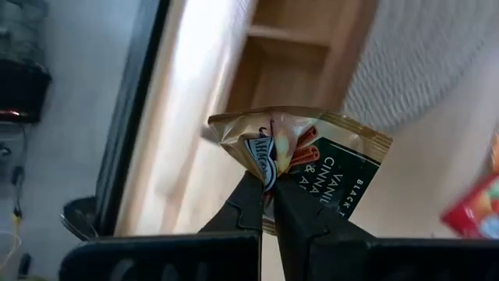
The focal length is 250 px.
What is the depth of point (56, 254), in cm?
201.3
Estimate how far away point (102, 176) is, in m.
0.335
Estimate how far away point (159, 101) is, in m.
0.299
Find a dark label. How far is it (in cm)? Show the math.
Pixel: (335, 176)
Edges: (303, 155), (364, 191)
Size in pixels = sqrt((364 - 303)^2 + (191 - 155)^2) = 71 px
True size: about 2.9 cm
Depth = focal length * true size / size in pixels = 250 * 2.9 / 71 = 10.2 cm
